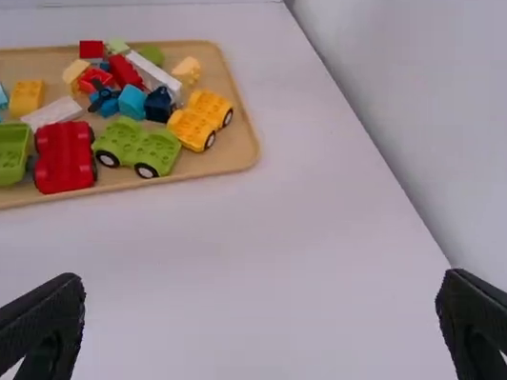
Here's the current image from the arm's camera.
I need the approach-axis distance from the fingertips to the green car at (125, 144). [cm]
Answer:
~33.5 cm
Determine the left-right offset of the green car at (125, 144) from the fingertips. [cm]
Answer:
16.4 cm left
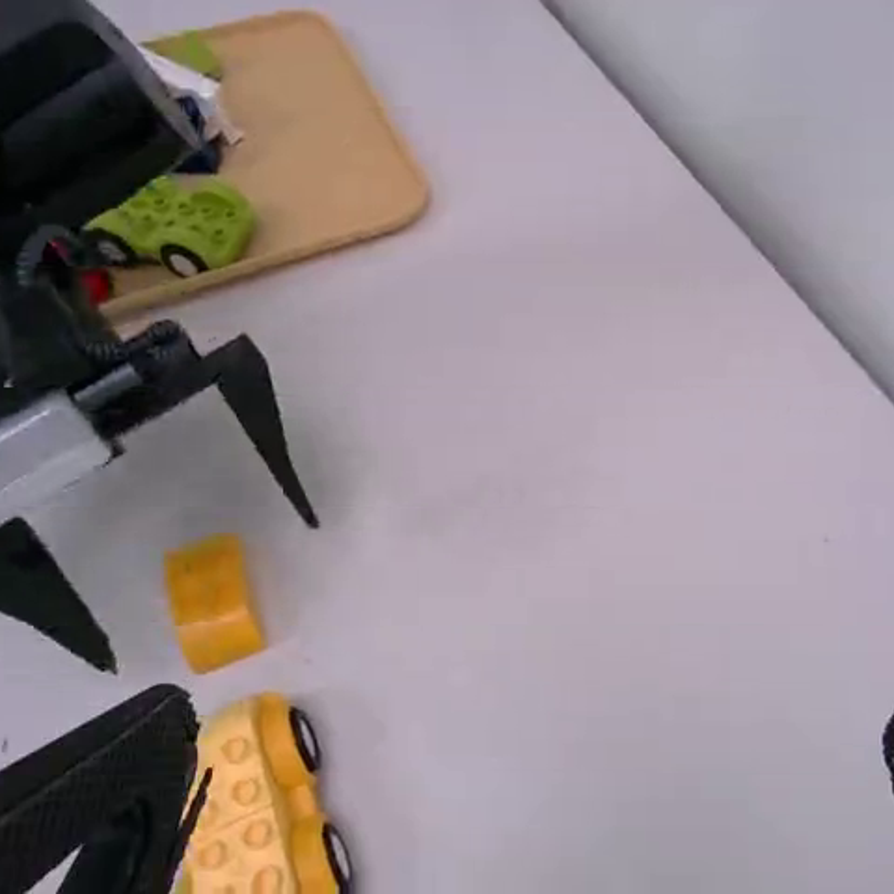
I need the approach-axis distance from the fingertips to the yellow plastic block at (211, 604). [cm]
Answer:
~19.2 cm
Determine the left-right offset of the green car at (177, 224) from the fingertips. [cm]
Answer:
22.4 cm left
